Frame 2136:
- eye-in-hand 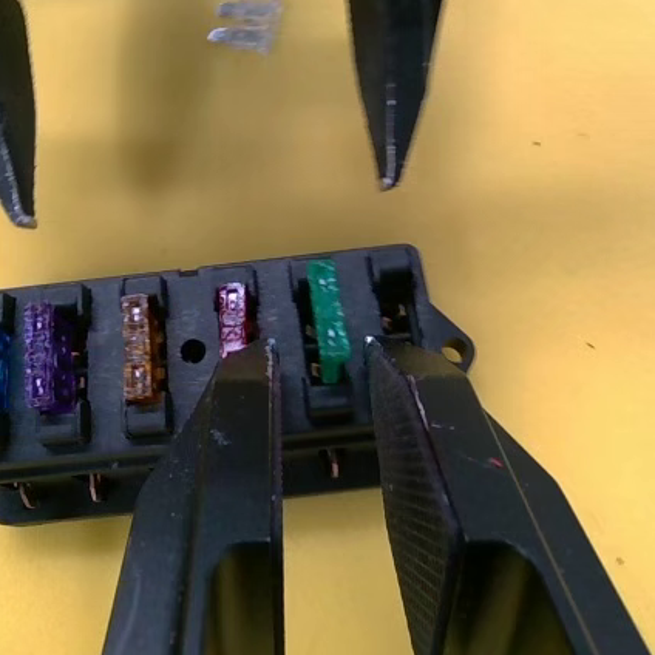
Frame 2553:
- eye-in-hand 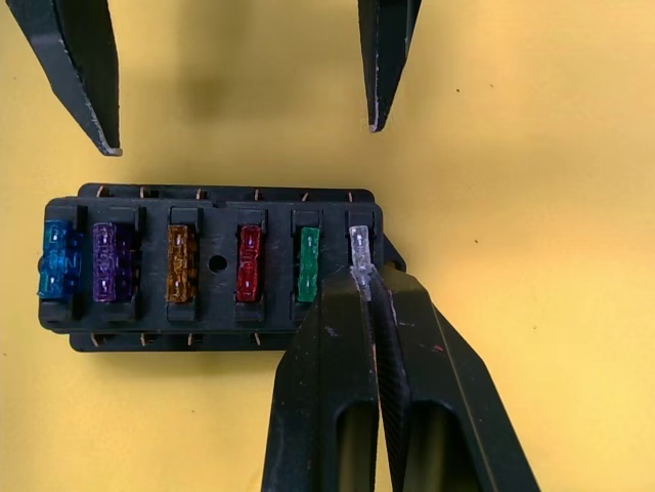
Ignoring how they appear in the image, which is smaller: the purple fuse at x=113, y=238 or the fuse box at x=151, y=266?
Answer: purple fuse
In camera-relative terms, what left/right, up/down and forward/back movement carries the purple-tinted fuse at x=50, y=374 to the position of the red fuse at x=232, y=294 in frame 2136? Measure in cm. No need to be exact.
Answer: 3 right, then 1 up, then 1 forward
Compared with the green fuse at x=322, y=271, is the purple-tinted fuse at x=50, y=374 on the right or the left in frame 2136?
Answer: left
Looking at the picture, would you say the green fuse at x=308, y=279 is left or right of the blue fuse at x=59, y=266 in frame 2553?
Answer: right
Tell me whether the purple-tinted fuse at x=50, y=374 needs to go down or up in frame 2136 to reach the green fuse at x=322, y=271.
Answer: up
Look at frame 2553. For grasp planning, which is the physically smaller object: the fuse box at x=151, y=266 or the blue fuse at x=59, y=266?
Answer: blue fuse
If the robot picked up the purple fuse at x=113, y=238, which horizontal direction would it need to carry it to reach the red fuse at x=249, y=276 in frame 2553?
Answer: right
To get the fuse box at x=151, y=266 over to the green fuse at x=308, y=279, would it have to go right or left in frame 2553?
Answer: right
